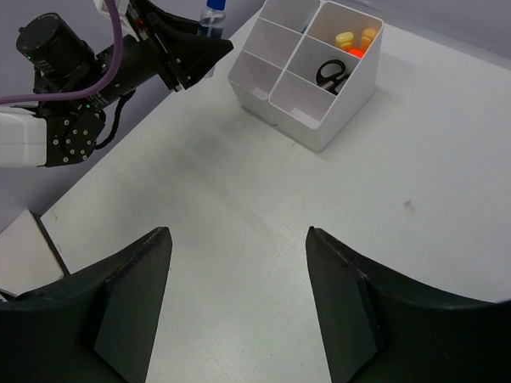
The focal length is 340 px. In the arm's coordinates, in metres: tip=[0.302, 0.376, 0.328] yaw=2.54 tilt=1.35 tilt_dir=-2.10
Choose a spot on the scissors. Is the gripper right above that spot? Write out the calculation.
Scissors: pixel (330, 82)
Going straight down, the gripper lands at: (314, 317)
Gap right in the image ≈ 0.063 m
Gap up in the image ≈ 0.313 m
Image right, in the arm's axes = (cos(yaw), sin(yaw)) = (cos(2.54), sin(2.54)) = (-0.824, 0.566)
Image up, in the arm's axes = (-sin(yaw), cos(yaw)) = (-0.566, -0.824)
Move = gap right × image right + gap up × image up = 0.063 × (-0.824, 0.566) + 0.313 × (-0.566, -0.824) = (-0.229, -0.222) m
New position = tip + move = (0.302, 0.376) + (-0.229, -0.222) = (0.073, 0.154) m
Length of the move = √((-0.229)² + (-0.222)²) = 0.319 m
Lined up (within 0.02 m)? 0.319 ≥ 0.02, so no
